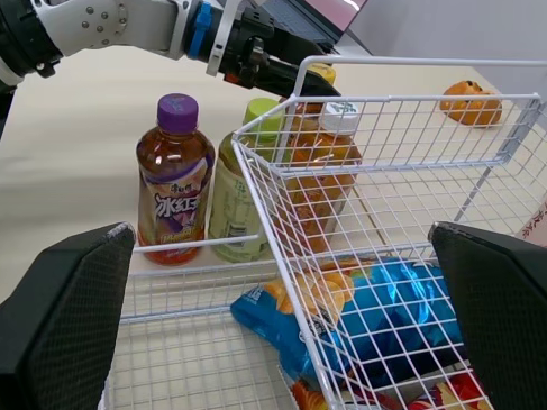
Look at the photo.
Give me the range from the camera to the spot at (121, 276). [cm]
9.1 cm
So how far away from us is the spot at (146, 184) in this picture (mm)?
346 mm
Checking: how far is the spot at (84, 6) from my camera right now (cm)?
31.2 cm
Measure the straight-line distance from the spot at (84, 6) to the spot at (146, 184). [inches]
5.5 in
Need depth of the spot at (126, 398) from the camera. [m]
0.309 m
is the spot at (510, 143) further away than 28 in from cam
No
